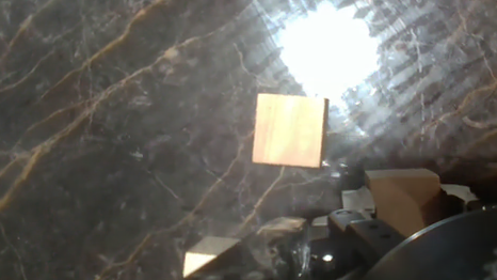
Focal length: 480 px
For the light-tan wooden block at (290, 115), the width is 1 in.
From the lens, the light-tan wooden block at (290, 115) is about 8 in away.
